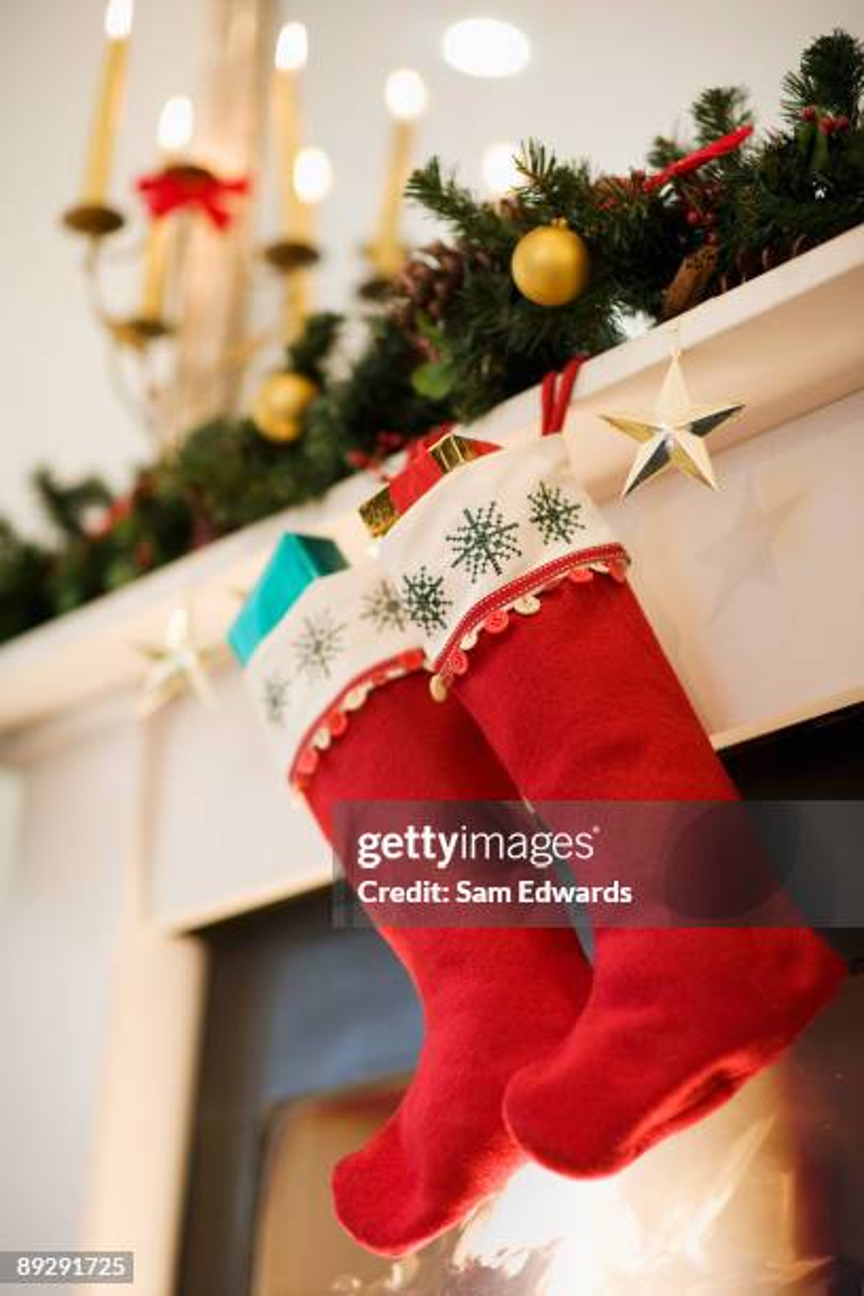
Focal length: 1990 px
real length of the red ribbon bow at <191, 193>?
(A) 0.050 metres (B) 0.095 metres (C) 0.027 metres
B

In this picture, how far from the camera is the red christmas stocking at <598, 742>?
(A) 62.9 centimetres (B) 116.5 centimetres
B

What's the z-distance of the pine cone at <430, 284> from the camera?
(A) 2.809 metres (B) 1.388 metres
B

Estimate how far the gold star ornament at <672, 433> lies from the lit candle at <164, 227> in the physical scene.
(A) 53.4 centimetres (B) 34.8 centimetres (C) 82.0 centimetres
C

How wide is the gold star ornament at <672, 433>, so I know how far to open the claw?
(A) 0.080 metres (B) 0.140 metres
A

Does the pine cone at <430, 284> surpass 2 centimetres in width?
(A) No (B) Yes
B

